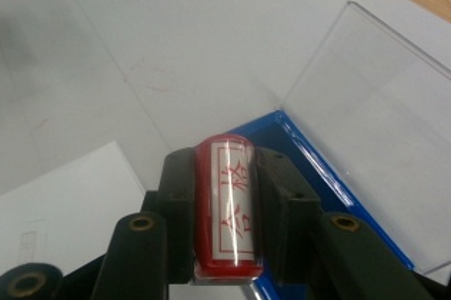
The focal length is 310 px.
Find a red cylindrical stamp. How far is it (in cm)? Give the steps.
Location: (227, 237)
Edge pixels: (229, 135), (229, 280)
Size in pixels = 280 - 135 = 145 px
Real size ~ 4.2 cm
Distance = focal length * real size / size in pixels = 310 * 4.2 / 145 = 9.0 cm
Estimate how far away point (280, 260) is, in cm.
7.5
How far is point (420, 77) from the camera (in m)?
0.266
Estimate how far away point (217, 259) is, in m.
0.080
